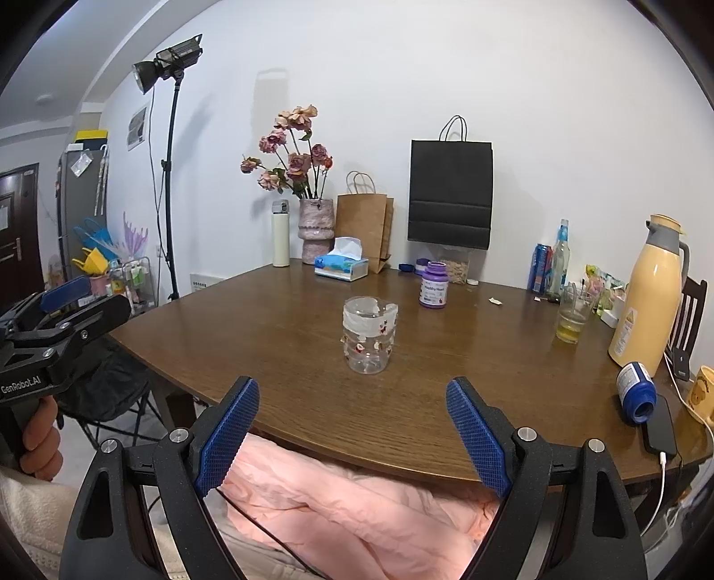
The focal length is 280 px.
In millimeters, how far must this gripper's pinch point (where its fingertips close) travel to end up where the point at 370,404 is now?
193

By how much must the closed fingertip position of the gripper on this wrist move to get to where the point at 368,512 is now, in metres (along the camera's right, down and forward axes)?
(0.013, 0.151, 0.064)

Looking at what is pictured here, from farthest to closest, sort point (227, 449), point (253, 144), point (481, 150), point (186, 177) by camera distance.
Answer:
point (186, 177), point (253, 144), point (481, 150), point (227, 449)

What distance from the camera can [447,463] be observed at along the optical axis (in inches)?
8.55

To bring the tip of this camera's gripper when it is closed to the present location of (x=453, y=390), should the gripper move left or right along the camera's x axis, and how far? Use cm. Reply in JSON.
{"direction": "right", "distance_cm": 4.1}

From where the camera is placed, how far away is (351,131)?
85.0 cm

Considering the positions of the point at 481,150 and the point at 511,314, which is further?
the point at 481,150

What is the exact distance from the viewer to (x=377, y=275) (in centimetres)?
85.1

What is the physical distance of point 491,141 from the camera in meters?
0.69

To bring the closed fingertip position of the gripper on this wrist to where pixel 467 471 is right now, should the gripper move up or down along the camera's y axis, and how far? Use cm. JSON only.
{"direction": "down", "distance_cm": 12.1}

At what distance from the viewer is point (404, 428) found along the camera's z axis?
0.872ft

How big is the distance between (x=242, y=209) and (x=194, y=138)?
0.59 m

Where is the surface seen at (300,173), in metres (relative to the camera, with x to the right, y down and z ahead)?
(-0.165, -0.409, 0.789)

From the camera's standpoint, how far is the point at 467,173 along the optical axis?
26.22 inches

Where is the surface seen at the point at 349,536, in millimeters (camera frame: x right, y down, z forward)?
(-3, 218, 188)

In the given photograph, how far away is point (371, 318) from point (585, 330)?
1.889 feet

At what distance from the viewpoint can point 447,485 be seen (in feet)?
0.67

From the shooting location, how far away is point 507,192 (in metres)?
0.73

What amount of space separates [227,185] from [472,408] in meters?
1.35

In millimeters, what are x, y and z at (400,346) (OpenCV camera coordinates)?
(77, 70, 436)

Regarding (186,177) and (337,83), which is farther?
(186,177)

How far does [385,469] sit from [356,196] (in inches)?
33.04

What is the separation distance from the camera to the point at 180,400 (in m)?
0.52

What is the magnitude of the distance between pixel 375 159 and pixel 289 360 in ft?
2.52

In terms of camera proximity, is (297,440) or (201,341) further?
(201,341)

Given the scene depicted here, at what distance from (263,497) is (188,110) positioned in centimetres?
178.1

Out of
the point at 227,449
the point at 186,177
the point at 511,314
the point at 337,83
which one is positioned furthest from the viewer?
the point at 186,177
